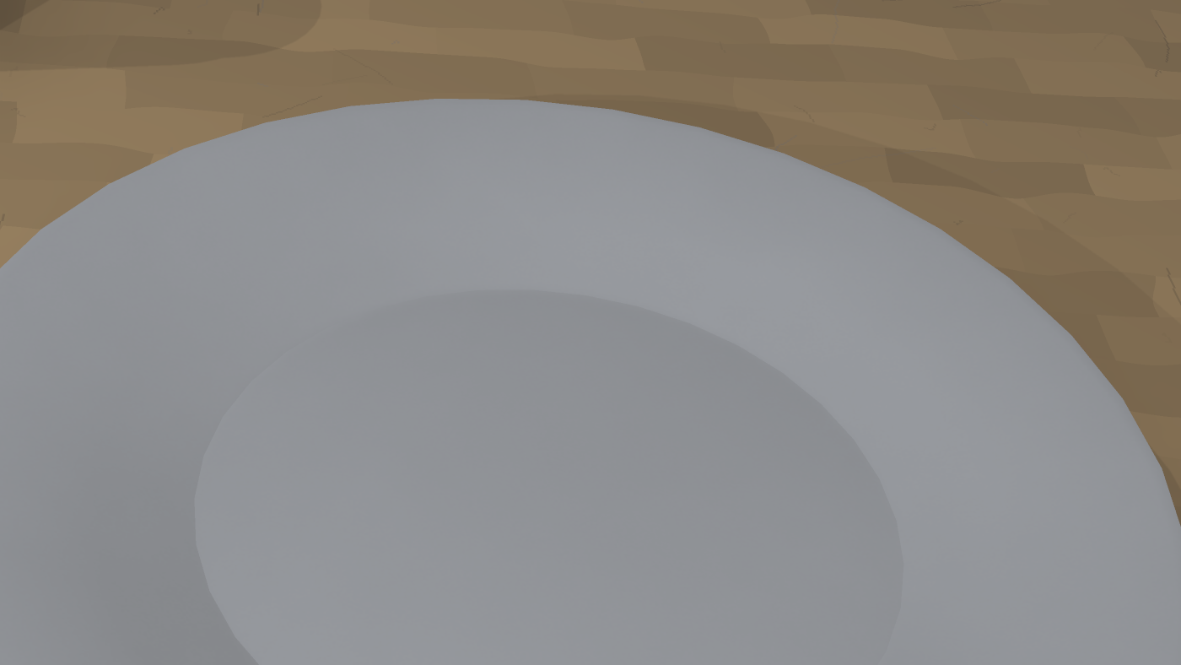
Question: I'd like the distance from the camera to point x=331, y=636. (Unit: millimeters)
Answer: 383 mm

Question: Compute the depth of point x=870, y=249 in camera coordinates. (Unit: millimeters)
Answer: 481 mm

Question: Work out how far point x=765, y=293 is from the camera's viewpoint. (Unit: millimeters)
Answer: 476 mm

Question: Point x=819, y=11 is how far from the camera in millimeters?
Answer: 603 mm

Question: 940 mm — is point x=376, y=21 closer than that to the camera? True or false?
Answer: true

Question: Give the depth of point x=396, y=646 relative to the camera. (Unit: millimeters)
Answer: 383 mm

